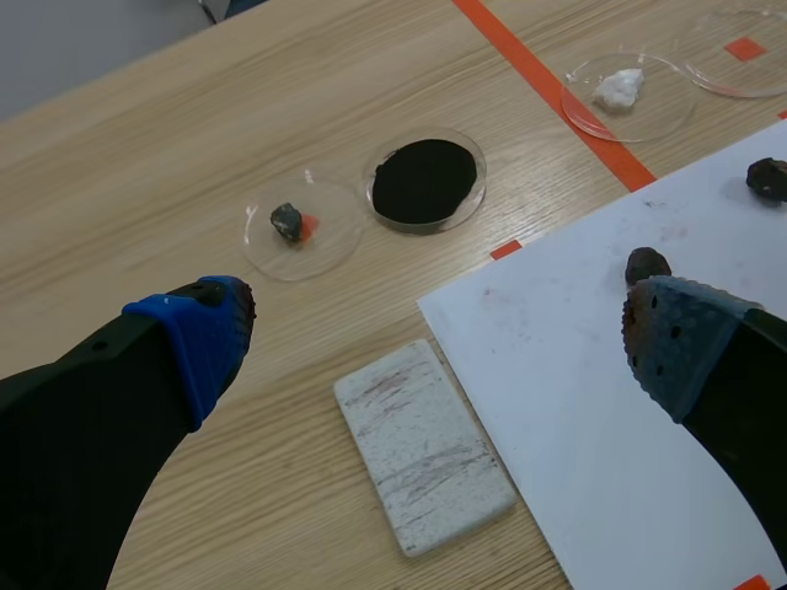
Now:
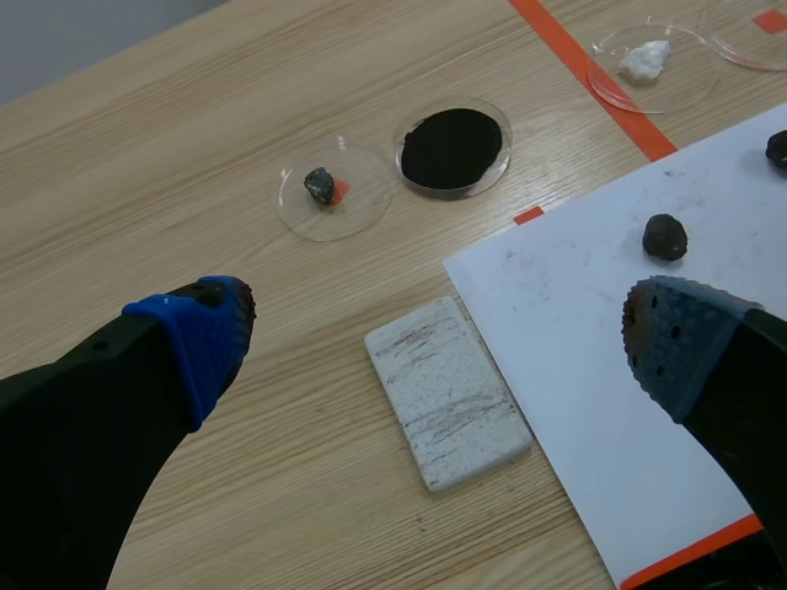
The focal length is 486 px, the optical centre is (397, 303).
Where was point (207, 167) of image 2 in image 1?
[170, 204]
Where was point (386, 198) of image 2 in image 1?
[357, 234]
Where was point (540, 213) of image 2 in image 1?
[518, 247]
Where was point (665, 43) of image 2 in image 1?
[639, 71]
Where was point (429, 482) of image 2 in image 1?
[405, 547]
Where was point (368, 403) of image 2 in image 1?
[338, 458]
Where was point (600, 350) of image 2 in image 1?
[585, 394]
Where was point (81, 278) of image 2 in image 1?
[33, 324]
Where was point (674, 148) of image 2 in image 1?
[653, 177]
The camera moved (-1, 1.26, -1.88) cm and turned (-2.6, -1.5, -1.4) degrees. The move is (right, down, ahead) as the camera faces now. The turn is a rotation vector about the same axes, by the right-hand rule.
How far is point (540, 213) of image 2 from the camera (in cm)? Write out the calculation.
Same point in image 1: (518, 247)
Lens distortion: small
Corrected for the turn = (518, 247) rotated by (2.6, 1.5, 1.4) degrees = (534, 227)
Disparity in y = 227 - 213 = 14 px
Pixels from centre = 227 - 303 = -76 px
Depth = (focal length × move down - pixels from centre × move ahead) / disparity = (486 × 1.26 - (-76) × (-1.88)) / 14 = (612.36 - 142.88) / 14 = 469.48 / 14 = 33.5 cm
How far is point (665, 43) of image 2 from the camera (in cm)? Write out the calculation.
Same point in image 1: (639, 71)
Lens distortion: small
Corrected for the turn = (639, 71) rotated by (2.6, 1.5, 1.4) degrees = (667, 46)
Disparity in y = 46 - 43 = 3 px, too small to triangulate
Depth ≈ 35.2 cm
